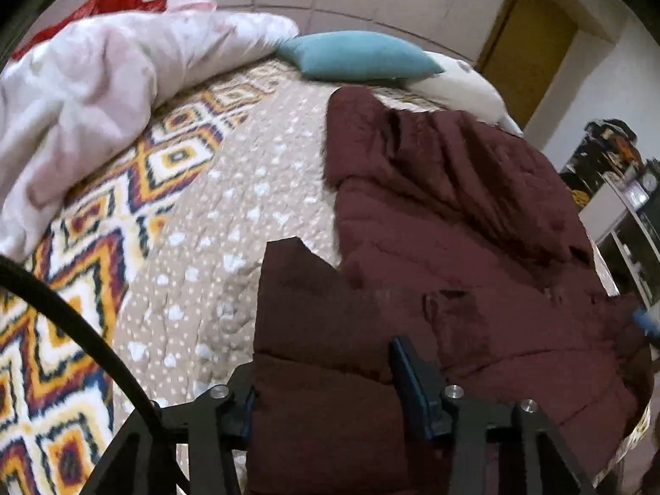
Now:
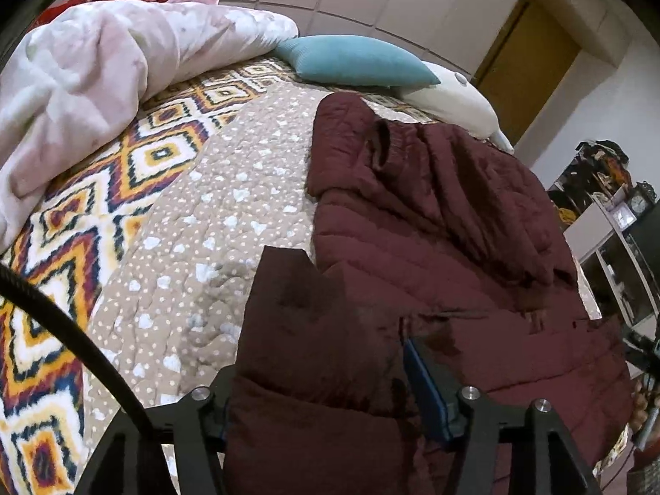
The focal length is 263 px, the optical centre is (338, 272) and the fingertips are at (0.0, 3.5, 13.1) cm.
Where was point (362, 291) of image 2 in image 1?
[385, 271]
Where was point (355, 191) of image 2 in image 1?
[372, 178]
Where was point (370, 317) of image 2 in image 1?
[387, 297]
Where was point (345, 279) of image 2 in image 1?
[361, 263]
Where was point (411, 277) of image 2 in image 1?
[431, 257]
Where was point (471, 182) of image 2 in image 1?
[483, 165]
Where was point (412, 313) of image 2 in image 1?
[434, 290]
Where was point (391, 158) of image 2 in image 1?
[404, 146]
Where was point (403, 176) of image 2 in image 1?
[417, 162]
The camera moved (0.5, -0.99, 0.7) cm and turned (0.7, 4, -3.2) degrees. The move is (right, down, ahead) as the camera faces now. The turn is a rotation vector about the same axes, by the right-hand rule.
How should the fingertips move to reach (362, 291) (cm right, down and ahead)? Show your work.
Same point in image 1: (385, 271)
Lens distortion: small
Corrected for the turn = (385, 271) rotated by (-0.7, -4, 3.2) degrees = (366, 276)
Parallax in y = 276 - 291 = -15 px
Pixels from centre = 276 - 272 = 4 px
Depth = (focal length * move down - pixels from centre * move ahead) / parallax = (263 * (-0.99) - 4 * 0.7) / (-15) = (-260.37 - 2.8) / (-15) = -263.17 / (-15) = 17.5 cm
Right of the camera = (x - centre x) * depth / focal length = (362 - 338) * 17.5 / 263 = 1.6 cm
Down from the camera = (y - centre y) * depth / focal length = (291 - 272) * 17.5 / 263 = 1.3 cm
Offset = (right, down, depth) - fingertips = (1.6, 1.3, 17.5) - (0.0, 3.5, 13.1) = (1.6, -2.2, 4.4) cm
If I closed now, would that point be between the fingertips? no
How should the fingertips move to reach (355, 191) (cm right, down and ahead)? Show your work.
Same point in image 1: (372, 178)
Lens distortion: small
Corrected for the turn = (372, 178) rotated by (-0.7, -4, 3.2) degrees = (358, 184)
Parallax in y = 184 - 191 = -7 px, too small to triangulate
Estimated depth ~ 23.5 cm
Right of the camera ~ 1.6 cm
Down from the camera ~ -7.5 cm
Offset = (right, down, depth) - fingertips = (1.6, -7.5, 23.5) - (0.0, 3.5, 13.1) = (1.6, -11.0, 10.4) cm
If I closed now, would that point be between the fingertips? no
